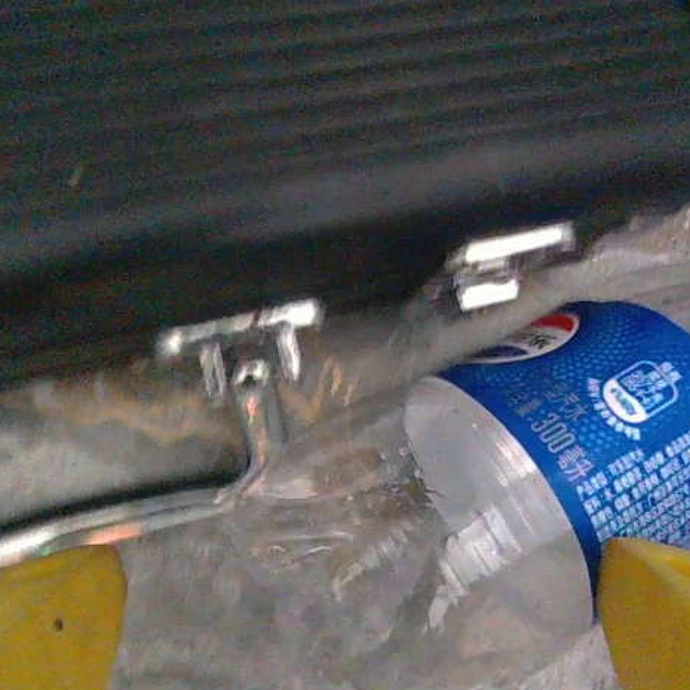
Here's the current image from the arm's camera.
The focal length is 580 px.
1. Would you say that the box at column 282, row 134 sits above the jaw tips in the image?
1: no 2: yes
2
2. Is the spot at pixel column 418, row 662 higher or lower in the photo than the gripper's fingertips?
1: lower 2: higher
1
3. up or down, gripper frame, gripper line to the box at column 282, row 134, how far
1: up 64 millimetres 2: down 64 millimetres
1
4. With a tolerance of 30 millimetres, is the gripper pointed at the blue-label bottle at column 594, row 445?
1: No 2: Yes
1
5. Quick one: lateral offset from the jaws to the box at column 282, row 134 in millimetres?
Left 11 millimetres
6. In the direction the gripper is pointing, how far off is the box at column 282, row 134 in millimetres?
23 millimetres
